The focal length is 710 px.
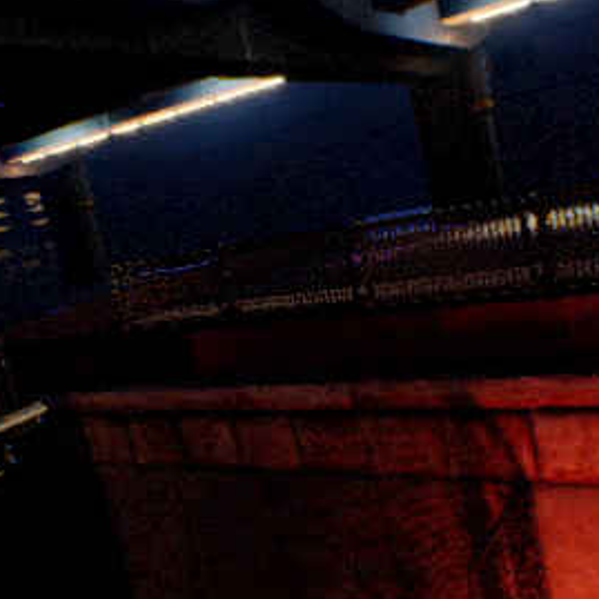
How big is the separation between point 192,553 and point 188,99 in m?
23.6

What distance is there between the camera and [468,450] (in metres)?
9.35

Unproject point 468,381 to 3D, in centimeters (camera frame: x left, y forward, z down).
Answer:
(-215, 894, 103)

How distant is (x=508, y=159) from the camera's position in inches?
1762

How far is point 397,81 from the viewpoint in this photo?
27.4m

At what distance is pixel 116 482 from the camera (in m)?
13.5

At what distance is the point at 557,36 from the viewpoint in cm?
3740

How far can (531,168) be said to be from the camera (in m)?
44.1

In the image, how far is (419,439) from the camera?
972 centimetres

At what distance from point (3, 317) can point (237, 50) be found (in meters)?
20.8

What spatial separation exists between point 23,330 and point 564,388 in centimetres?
1484

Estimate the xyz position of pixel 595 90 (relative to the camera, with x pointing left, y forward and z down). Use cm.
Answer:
(-1578, 3705, -1115)

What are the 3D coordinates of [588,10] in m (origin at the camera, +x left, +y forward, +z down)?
(-15.14, 36.30, -15.13)

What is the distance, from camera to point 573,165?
127 ft

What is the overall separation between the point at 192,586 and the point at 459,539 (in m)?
5.57

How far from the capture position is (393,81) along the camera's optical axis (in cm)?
2715
